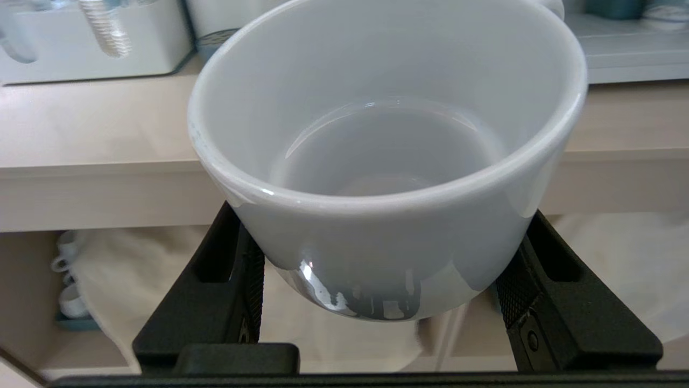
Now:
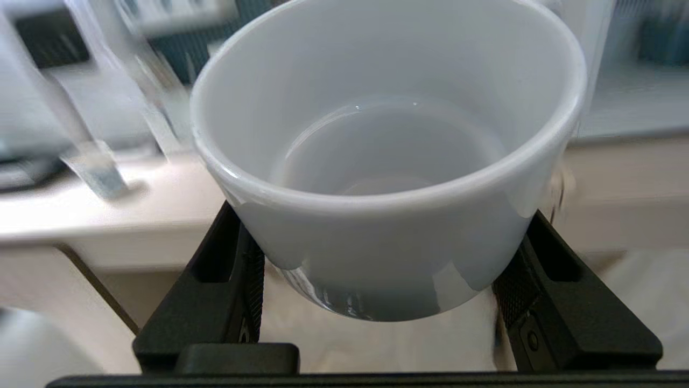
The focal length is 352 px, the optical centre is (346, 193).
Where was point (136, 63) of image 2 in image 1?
out of view
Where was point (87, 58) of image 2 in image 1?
out of view
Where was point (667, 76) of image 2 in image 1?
[616, 24]
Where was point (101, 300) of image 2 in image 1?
out of view
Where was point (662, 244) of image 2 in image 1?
[605, 206]
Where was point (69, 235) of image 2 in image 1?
out of view
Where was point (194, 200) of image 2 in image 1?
[19, 132]
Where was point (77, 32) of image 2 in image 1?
out of view
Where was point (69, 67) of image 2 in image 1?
out of view
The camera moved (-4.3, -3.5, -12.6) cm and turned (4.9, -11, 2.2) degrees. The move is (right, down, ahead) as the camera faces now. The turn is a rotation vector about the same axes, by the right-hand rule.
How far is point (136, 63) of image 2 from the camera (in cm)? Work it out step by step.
Same point in image 1: out of view, so can't triangulate
Estimated depth ≈ 75.2 cm
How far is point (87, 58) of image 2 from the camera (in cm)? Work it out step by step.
Same point in image 1: out of view, so can't triangulate
Estimated depth ≈ 69.3 cm
